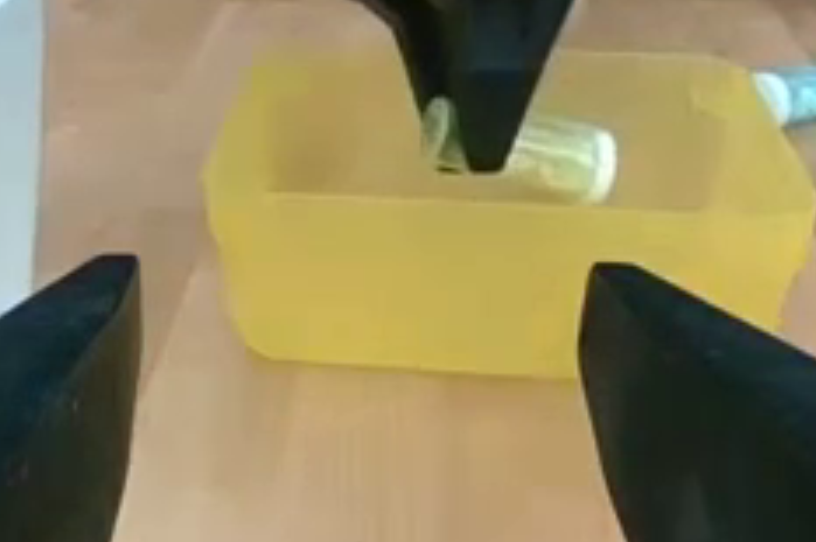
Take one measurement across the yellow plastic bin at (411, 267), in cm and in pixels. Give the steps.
Real size ≈ 18.0 cm
Edges: (207, 209), (813, 219)
Apparent size = sqrt((813 - 207)^2 + (219 - 209)^2) = 606 px
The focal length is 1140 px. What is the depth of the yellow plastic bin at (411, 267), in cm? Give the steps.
Distance = focal length * real size / apparent size = 1140 * 18.0 / 606 = 33.9 cm
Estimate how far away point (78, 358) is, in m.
0.08
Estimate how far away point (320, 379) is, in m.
0.37
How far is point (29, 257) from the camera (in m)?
0.34
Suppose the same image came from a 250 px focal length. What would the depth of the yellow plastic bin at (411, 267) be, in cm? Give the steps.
Distance = focal length * real size / apparent size = 250 * 18.0 / 606 = 7.4 cm
